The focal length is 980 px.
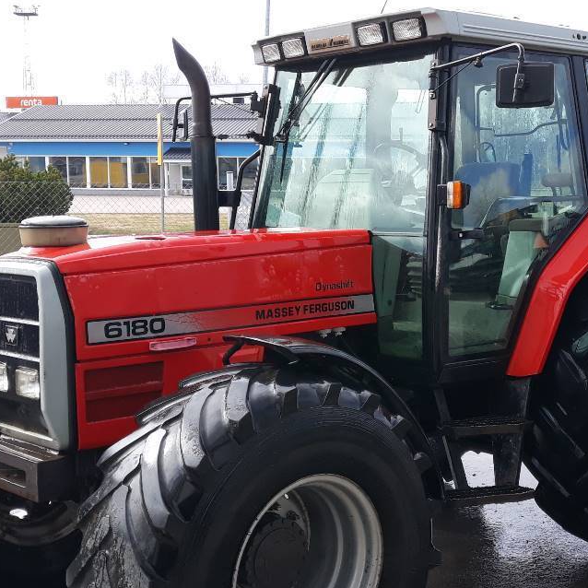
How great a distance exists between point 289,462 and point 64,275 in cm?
102

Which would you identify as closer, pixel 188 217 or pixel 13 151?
pixel 188 217

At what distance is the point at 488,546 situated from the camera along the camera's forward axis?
4815mm

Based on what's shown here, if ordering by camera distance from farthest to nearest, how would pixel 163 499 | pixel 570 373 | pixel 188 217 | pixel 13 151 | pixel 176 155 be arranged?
1. pixel 13 151
2. pixel 176 155
3. pixel 188 217
4. pixel 570 373
5. pixel 163 499

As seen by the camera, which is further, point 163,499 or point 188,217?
point 188,217

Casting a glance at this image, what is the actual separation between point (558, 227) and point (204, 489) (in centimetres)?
222

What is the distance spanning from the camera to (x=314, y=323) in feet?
12.8

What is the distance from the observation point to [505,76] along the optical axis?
11.9 ft

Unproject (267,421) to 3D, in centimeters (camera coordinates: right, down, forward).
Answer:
(-8, 39, 300)

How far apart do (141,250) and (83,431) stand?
66cm

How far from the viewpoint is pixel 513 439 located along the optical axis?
13.5 ft

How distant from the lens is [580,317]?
4.12m

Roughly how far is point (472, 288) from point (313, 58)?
4.01ft

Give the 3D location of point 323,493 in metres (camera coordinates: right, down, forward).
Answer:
(0.10, 0.67, 3.30)

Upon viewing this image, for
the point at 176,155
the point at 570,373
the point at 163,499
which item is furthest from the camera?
the point at 176,155

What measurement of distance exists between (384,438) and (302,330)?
0.77 m

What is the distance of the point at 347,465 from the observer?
3.14 meters

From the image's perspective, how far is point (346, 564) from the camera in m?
3.34

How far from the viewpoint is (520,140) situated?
421cm

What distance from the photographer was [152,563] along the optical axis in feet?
9.17

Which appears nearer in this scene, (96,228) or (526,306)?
(526,306)

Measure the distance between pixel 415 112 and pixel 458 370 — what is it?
3.52 feet

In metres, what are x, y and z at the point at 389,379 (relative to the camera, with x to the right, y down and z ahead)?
(0.40, 0.36, 4.15)
